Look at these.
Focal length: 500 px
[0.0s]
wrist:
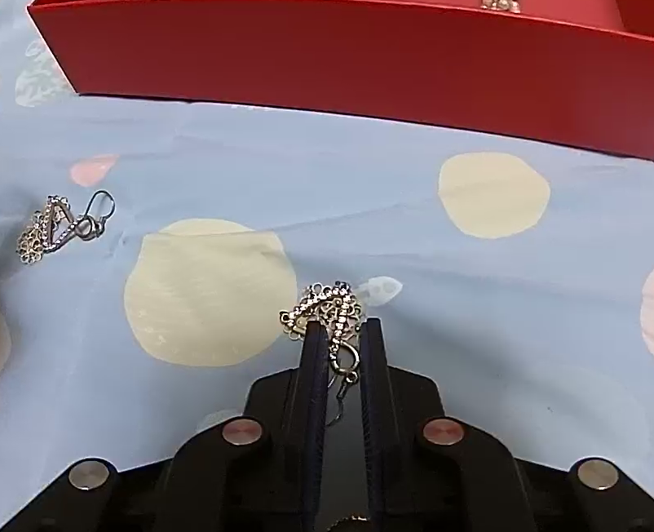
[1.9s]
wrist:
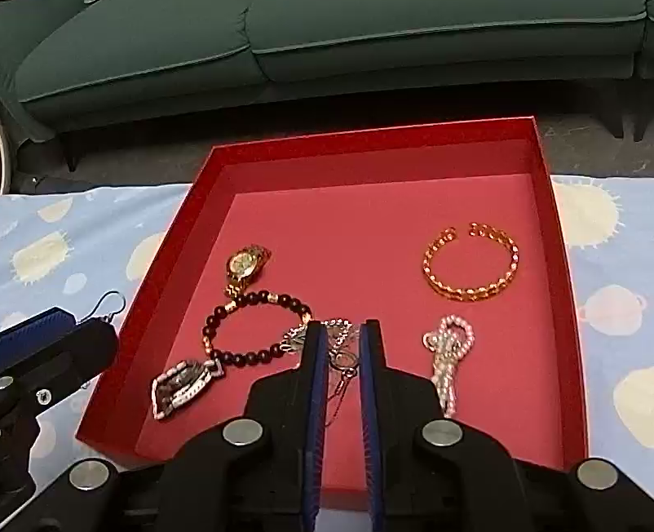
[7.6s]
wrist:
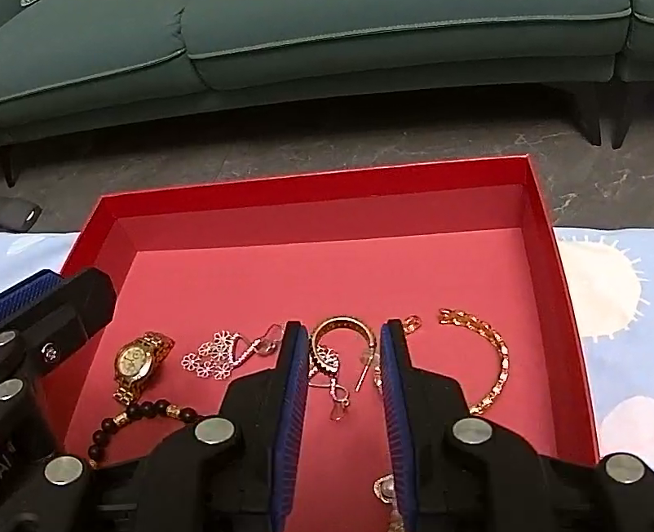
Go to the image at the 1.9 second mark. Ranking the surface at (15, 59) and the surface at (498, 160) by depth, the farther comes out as the surface at (15, 59).
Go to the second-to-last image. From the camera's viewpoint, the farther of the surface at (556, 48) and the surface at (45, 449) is the surface at (556, 48).
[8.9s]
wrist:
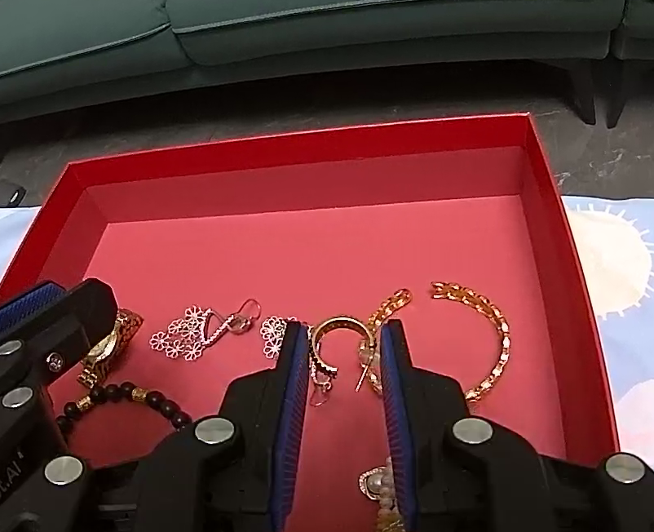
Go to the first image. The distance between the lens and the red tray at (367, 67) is 15 cm.
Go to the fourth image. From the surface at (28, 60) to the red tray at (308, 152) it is 84 cm.
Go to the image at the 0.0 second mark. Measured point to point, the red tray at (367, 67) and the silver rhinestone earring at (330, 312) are 7 cm apart.
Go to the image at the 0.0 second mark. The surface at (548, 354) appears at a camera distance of 12 cm.
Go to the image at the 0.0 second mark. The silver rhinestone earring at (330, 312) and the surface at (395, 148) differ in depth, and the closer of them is the silver rhinestone earring at (330, 312).
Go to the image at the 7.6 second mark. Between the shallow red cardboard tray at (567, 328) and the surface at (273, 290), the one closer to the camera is the shallow red cardboard tray at (567, 328).
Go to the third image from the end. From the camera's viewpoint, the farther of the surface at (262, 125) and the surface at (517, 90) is the surface at (262, 125).
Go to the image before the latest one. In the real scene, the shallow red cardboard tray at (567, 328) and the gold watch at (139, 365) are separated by 19 cm, point to point.
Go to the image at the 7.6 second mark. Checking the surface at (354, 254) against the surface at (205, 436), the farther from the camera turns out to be the surface at (354, 254).
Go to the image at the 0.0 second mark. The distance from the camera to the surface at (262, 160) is 16 cm.
